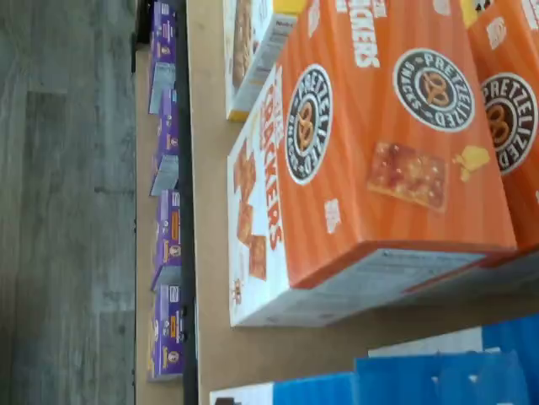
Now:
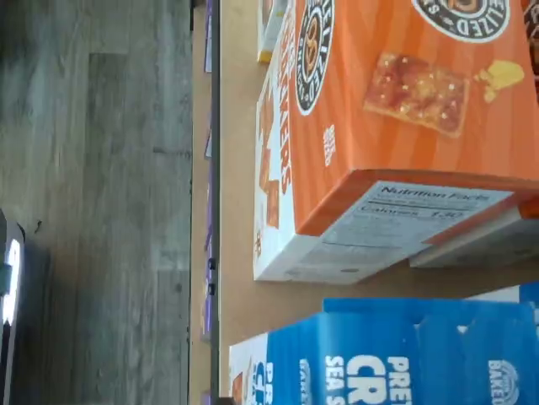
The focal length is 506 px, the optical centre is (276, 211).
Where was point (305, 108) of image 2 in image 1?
[299, 178]
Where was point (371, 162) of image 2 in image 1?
[376, 234]
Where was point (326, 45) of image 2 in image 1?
[324, 129]
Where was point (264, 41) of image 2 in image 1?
[234, 102]
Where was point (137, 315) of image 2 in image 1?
[79, 360]
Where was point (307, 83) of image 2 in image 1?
[302, 157]
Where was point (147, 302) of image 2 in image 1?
[89, 346]
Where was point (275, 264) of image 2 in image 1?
[259, 313]
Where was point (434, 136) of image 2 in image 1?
[425, 211]
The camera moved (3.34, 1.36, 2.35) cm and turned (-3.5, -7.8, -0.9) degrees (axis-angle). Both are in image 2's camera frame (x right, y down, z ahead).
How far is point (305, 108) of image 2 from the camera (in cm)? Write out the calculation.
In image 1: (299, 178)
Lens distortion: small
Without the rotation = (299, 178) rotated by (3.5, 7.8, 0.9) degrees = (370, 147)
Disparity in x = 370 - 305 = 65 px
Pixels from centre = 370 - 276 = 94 px
Depth = (focal length * move right - pixels from centre * move ahead) / disparity = (506 * 3.34 - 94 * 2.35) / 65 = (1690.04 - 220.9) / 65 = 1469.14 / 65 = 22.6 cm
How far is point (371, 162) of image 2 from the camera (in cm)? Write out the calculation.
In image 1: (376, 234)
Lens distortion: small
Without the rotation = (376, 234) rotated by (3.5, 7.8, 0.9) degrees = (450, 205)
Disparity in x = 450 - 371 = 79 px
Pixels from centre = 450 - 276 = 174 px
Depth = (focal length * move right - pixels from centre * move ahead) / disparity = (506 * 3.34 - 174 * 2.35) / 79 = (1690.04 - 408.9) / 79 = 1281.14 / 79 = 16.2 cm
